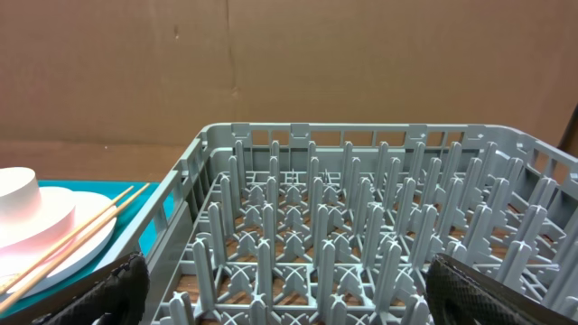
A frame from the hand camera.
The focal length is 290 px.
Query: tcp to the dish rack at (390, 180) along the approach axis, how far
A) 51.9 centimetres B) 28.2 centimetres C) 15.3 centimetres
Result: B
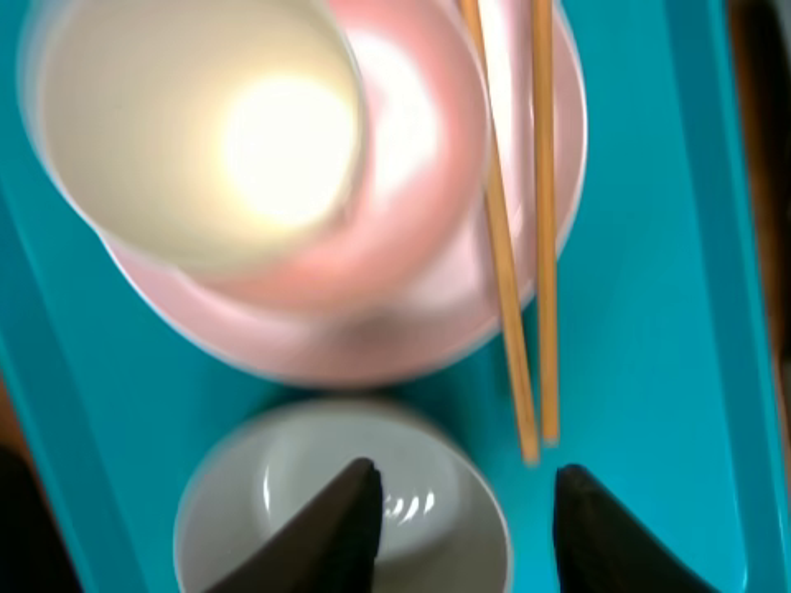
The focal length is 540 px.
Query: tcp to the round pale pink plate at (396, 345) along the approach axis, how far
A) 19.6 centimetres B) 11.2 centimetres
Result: B
